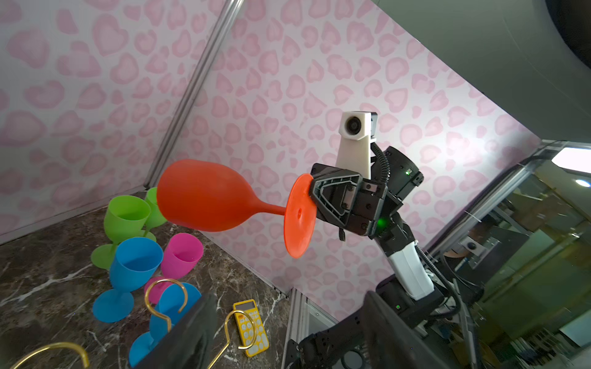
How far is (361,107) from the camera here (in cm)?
70.2

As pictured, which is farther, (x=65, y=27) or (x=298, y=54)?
(x=298, y=54)

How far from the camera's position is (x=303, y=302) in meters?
0.868

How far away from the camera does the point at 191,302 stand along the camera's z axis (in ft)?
1.452

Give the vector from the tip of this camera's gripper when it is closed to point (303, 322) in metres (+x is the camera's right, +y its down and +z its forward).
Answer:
(0.064, 0.439, 0.688)

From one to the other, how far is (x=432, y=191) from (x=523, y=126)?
0.999 feet

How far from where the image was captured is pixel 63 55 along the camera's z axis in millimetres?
378

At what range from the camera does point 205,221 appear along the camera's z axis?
8.81 inches

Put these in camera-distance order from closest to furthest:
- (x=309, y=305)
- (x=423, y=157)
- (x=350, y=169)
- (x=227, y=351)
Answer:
(x=350, y=169)
(x=227, y=351)
(x=423, y=157)
(x=309, y=305)

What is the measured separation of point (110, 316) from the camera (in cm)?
45.4

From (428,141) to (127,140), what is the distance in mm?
962

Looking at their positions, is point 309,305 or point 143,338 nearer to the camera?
point 143,338

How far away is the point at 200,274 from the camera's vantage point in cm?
67.1

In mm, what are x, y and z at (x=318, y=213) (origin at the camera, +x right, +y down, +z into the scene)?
(37, 32, 248)

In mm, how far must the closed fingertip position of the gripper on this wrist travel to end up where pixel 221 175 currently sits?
165

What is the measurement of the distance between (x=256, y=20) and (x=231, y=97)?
23.9cm

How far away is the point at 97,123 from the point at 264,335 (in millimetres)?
711

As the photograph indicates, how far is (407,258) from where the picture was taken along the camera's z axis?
0.388 m

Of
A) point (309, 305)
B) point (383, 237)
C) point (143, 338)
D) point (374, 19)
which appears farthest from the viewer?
point (309, 305)

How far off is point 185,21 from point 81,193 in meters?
0.539

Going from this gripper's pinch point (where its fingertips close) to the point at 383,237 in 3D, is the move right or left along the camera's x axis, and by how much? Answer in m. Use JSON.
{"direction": "right", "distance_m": 0.161}

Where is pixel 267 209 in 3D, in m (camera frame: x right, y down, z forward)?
(-0.021, 0.024, 0.218)

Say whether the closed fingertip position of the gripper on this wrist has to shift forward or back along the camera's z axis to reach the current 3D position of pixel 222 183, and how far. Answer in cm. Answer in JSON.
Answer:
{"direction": "forward", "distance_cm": 13.0}

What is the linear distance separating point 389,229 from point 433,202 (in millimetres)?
530

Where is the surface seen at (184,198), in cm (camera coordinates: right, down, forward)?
(-11.0, 1.4, 22.1)

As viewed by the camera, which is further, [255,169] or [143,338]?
[255,169]

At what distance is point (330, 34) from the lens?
2.154 ft
